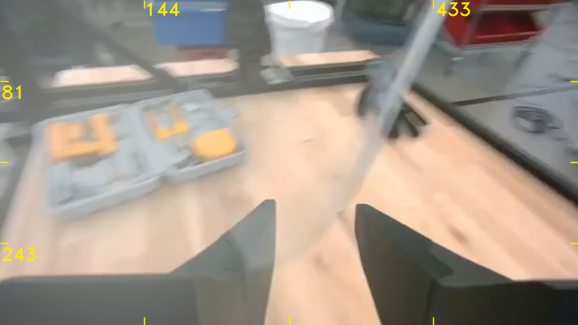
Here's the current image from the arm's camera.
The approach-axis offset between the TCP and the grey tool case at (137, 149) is 29.4 centimeters.
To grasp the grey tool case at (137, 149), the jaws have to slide left.
